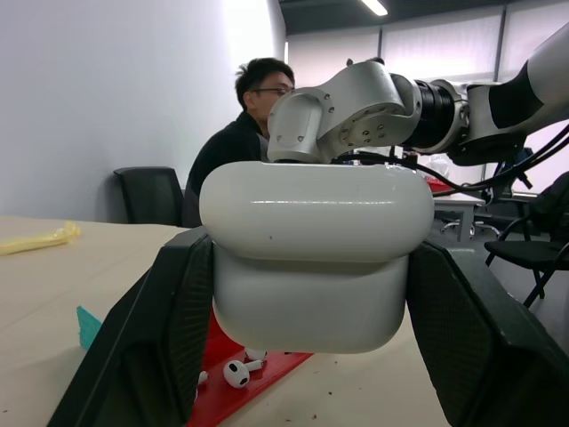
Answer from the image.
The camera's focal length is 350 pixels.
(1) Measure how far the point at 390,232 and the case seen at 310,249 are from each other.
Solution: about 1.7cm
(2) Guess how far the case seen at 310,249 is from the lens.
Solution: about 7.7cm
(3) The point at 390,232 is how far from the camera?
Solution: about 7.5cm
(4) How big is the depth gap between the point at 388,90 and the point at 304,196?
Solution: about 19.7cm
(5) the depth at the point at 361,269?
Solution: about 8.2cm
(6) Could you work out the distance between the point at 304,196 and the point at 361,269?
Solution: about 2.2cm
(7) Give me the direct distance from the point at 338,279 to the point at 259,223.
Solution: about 2.4cm
